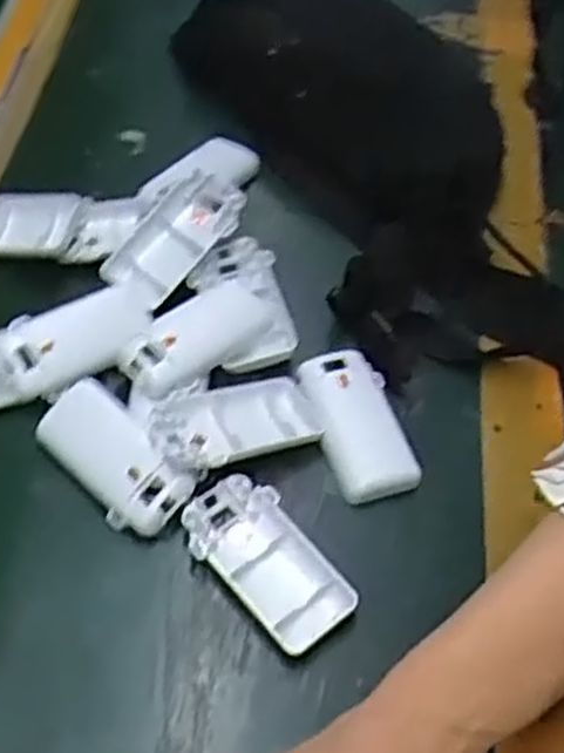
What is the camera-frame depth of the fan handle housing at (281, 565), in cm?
46.8
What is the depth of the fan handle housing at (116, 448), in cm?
48.9
